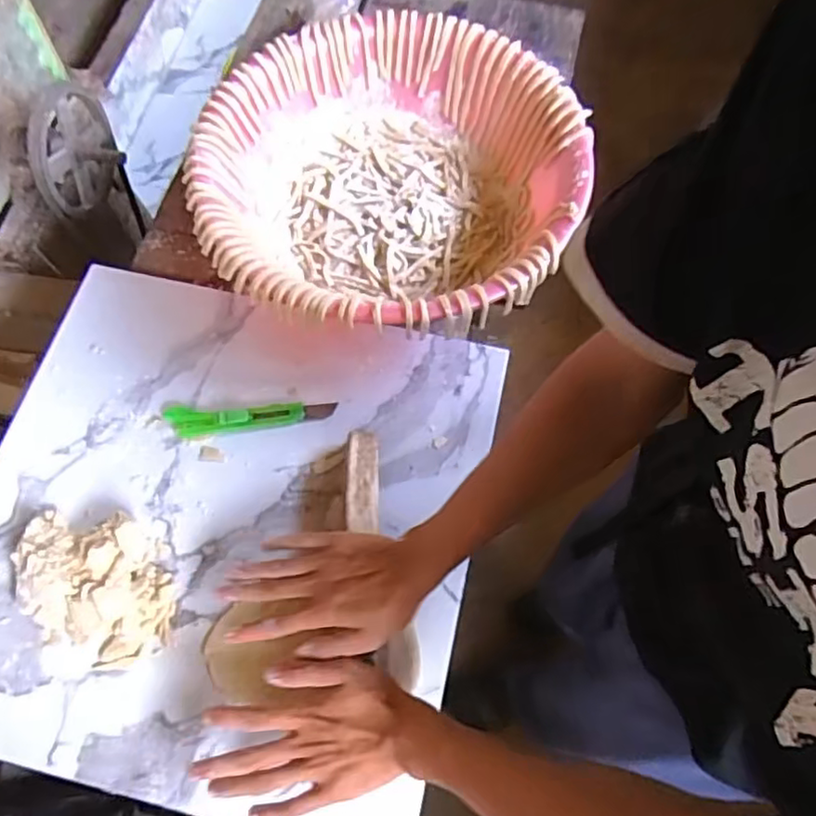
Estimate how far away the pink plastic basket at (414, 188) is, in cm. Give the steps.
Edge pixels: (184, 168), (592, 168)
Actual size across the line of sight ≈ 46.4 cm
Apparent size = 592 − 184 = 408 px
Focal length ≈ 640 px
Depth = focal length × actual size / apparent size = 640 × 46.4 / 408 = 72.8 cm
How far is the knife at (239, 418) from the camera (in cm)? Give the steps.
Edge pixels: (162, 417), (332, 414)
Actual size across the line of sight ≈ 17.8 cm
Apparent size = √((332 − 162)² + (417 − 414)²) = 170 px
Depth = focal length × actual size / apparent size = 640 × 17.8 / 170 = 67.0 cm
